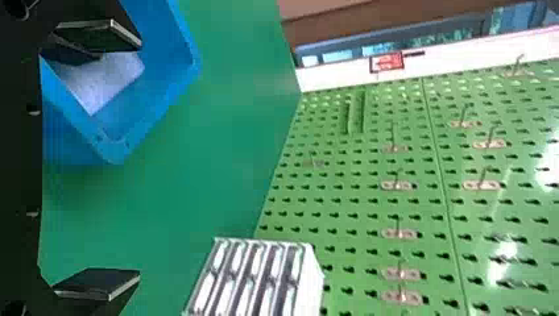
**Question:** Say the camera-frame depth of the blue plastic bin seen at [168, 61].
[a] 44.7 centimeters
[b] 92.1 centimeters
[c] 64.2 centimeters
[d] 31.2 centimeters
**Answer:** a

